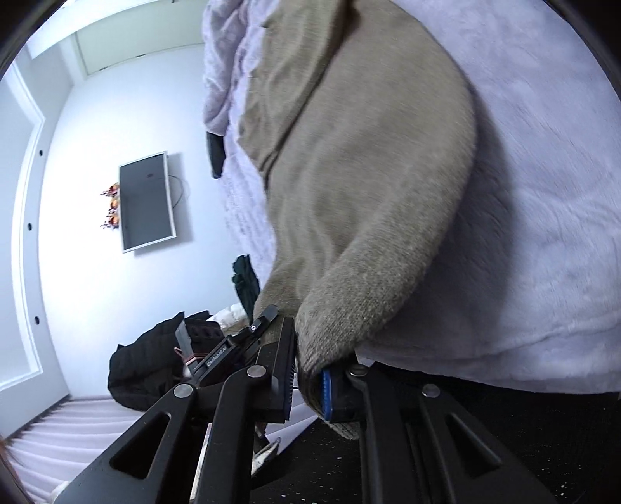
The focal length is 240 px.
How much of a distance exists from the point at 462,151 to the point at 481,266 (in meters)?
0.062

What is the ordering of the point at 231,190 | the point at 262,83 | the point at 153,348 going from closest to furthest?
the point at 262,83, the point at 231,190, the point at 153,348

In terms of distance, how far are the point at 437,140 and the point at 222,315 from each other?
1266 millimetres

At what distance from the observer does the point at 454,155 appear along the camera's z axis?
0.092 m

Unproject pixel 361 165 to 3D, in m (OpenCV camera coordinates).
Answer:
(0.047, -0.084, 0.184)

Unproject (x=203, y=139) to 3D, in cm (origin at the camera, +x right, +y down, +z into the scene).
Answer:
(-84.4, -104.1, 165.4)

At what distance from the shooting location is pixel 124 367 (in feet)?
3.175

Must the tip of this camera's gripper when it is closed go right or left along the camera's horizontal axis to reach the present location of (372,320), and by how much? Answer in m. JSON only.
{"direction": "right", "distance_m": 0.025}

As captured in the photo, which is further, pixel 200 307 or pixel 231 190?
pixel 200 307

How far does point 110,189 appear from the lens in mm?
1309

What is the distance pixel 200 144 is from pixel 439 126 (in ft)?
6.622

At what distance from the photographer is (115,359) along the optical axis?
98.6cm

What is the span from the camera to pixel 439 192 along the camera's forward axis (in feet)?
0.314

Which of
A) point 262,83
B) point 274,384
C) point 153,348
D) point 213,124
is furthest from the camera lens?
point 153,348

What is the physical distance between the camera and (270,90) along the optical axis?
0.966 ft

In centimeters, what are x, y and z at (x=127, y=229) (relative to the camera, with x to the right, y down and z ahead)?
(-125.9, -25.4, 133.5)

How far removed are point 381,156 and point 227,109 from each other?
0.636 m

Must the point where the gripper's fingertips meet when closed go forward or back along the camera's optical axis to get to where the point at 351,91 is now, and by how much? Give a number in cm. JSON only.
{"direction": "forward", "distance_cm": 4.3}

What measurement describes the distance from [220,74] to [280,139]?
39.6 centimetres

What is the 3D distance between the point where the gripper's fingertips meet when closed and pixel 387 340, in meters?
0.080

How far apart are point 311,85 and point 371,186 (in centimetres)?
15.8

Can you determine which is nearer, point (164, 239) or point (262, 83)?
point (262, 83)

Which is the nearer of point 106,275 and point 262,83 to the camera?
point 262,83

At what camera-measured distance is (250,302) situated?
0.793m

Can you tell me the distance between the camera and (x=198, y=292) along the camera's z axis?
1.518m

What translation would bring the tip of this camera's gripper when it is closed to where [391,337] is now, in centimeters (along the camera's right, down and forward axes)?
(6.6, 1.9, 4.0)

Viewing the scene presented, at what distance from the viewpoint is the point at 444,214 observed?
3.74 inches
